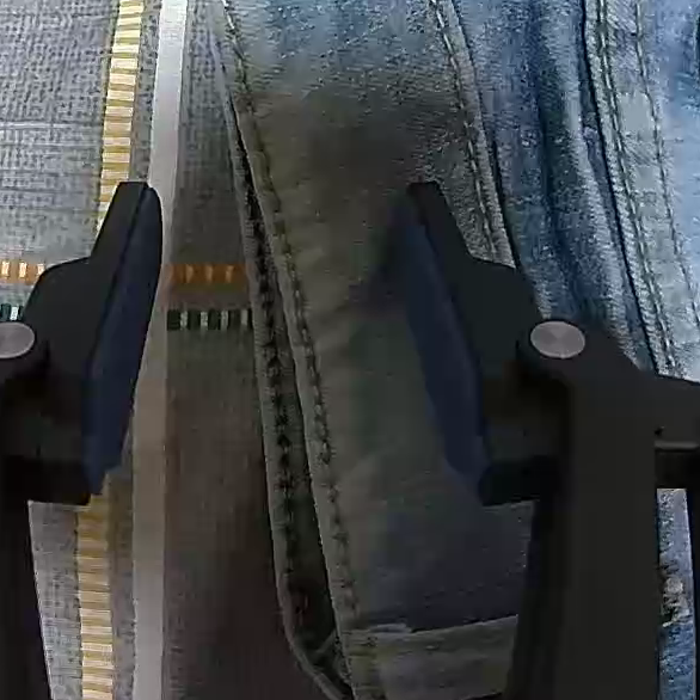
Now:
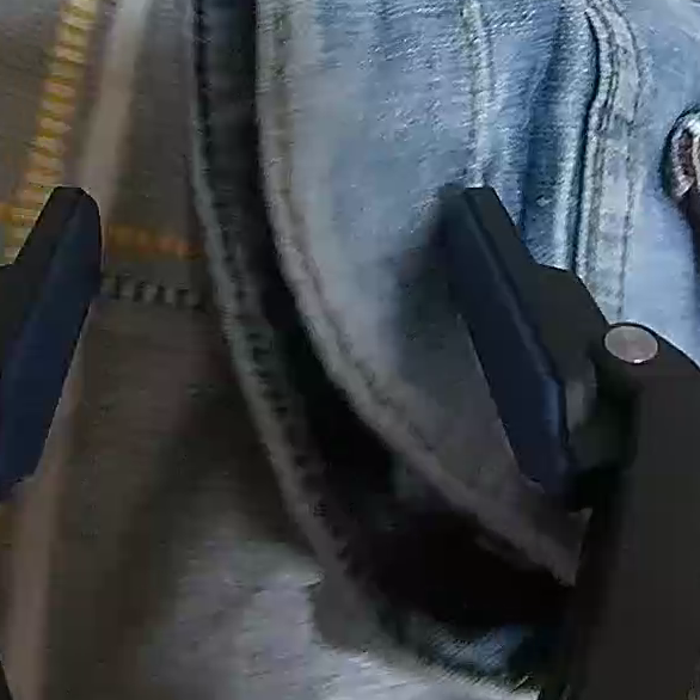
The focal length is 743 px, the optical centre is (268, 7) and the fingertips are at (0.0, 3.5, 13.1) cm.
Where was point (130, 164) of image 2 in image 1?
[188, 209]
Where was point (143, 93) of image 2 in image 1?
[191, 145]
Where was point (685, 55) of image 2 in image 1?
out of view
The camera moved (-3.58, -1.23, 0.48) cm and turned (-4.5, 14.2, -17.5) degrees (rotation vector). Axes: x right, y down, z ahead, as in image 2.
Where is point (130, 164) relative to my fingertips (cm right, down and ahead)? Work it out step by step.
In image 1: (188, 209)
Lens distortion: small
With the camera's turn undone = (188, 209) rotated by (4.5, -14.2, 17.5) degrees = (-54, 96)
Disparity in x = -54 - 130 = -184 px
Pixels from centre = -54 - 268 = -322 px
Depth = (focal length · move right - pixels from centre · move ahead) / disparity = (743 · (-3.58) - (-322) · 0.48) / (-184) = (-2659.94 - (-154.56)) / (-184) = -2505.38 / (-184) = 13.6 cm
Right of the camera = (x - centre x) · depth / focal length = (130 - 268) · 13.6 / 743 = -2.5 cm
Down from the camera = (y - centre y) · depth / focal length = (164 - 7) · 13.6 / 743 = 2.9 cm
Offset = (right, down, depth) - fingertips = (-2.5, 2.9, 13.6) - (0.0, 3.5, 13.1) = (-2.5, -0.6, 0.5) cm
Would the fingertips close on that exact spot? maybe
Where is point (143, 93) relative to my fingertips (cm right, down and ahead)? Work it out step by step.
In image 1: (191, 145)
Lens distortion: small
With the camera's turn undone = (191, 145) rotated by (4.5, -14.2, 17.5) degrees = (-32, 33)
Disparity in x = -32 - 143 = -175 px
Pixels from centre = -32 - 268 = -300 px
Depth = (focal length · move right - pixels from centre · move ahead) / disparity = (743 · (-3.58) - (-300) · 0.48) / (-175) = (-2659.94 - (-144)) / (-175) = -2515.94 / (-175) = 14.4 cm
Right of the camera = (x - centre x) · depth / focal length = (143 - 268) · 14.4 / 743 = -2.4 cm
Down from the camera = (y - centre y) · depth / focal length = (93 - 7) · 14.4 / 743 = 1.7 cm
Offset = (right, down, depth) - fingertips = (-2.4, 1.7, 14.4) - (0.0, 3.5, 13.1) = (-2.4, -1.8, 1.3) cm
Would the fingertips close on that exact spot? no
